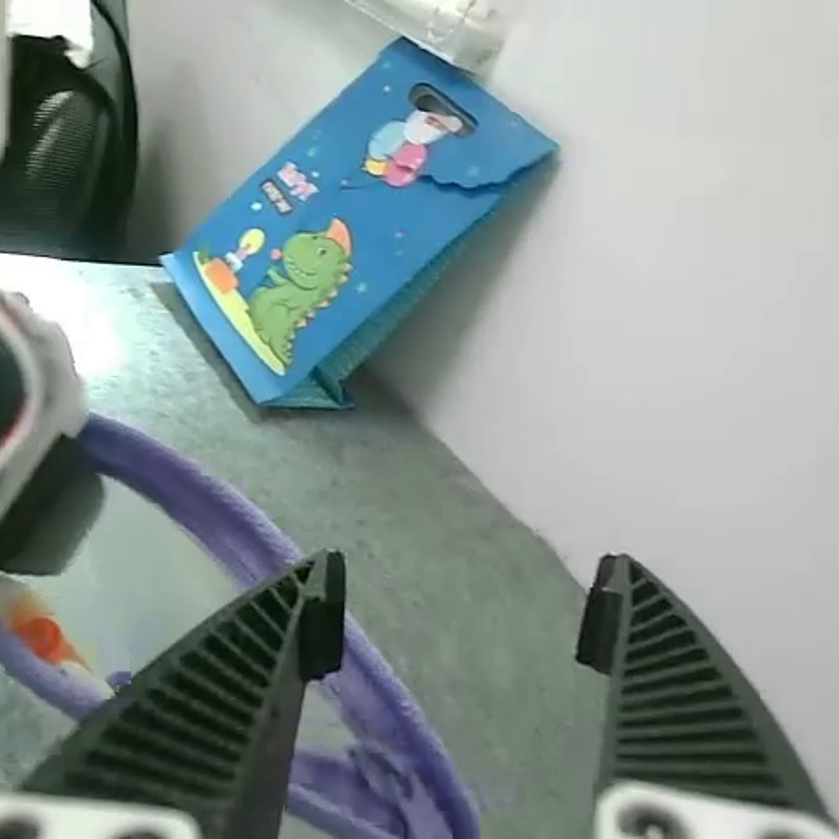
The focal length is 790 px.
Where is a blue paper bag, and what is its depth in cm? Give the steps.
Position in the image: (362, 226)
Edge pixels: (227, 365), (467, 75)
Size in the image = √((467 − 227)² + (365 − 75)²) = 376 px
Actual size ≈ 25.3 cm
Distance = focal length × actual size ÷ size in the image = 790 × 25.3 ÷ 376 = 53.2 cm
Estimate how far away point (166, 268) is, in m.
0.58
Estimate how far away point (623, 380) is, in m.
0.48
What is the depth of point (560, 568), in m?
0.49
